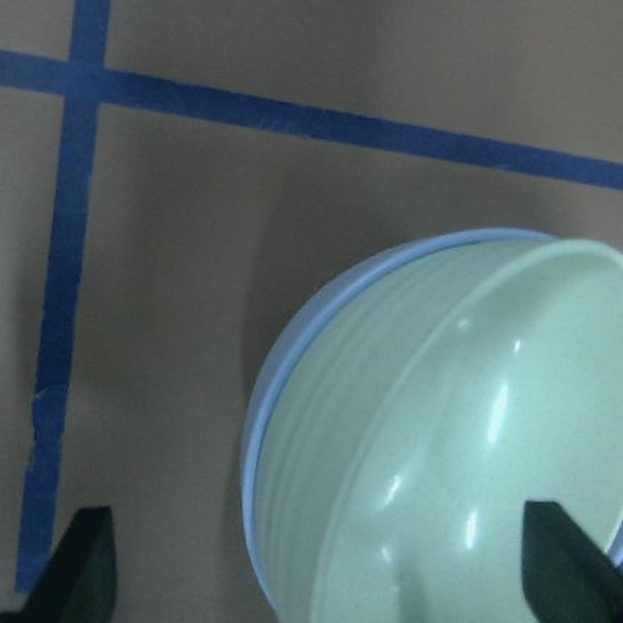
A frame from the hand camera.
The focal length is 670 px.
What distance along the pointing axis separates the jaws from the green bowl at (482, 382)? Looks like 7.2 centimeters.
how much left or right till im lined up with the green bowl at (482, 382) Roughly 6.3 centimeters right for the green bowl at (482, 382).
